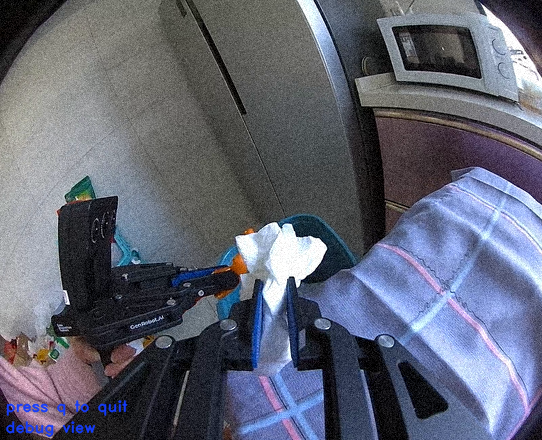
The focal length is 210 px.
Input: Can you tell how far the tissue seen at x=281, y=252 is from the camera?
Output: 13.5 centimeters
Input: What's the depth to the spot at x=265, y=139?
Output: 81.7 centimeters
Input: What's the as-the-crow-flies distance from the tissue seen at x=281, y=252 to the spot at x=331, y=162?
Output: 57.7 centimeters
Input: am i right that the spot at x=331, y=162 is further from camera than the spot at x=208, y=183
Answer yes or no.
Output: No
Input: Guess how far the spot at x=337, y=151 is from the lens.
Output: 56.8 centimeters
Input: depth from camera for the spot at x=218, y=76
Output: 71.3 centimeters
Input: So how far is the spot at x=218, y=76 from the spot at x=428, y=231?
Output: 97.9 centimeters
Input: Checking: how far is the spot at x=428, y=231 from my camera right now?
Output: 17.0 centimeters
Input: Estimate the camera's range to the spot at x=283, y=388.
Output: 12.7 centimeters
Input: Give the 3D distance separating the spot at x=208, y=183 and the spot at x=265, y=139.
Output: 62.3 centimeters
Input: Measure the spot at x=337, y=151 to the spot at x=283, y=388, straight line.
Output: 60.4 centimeters
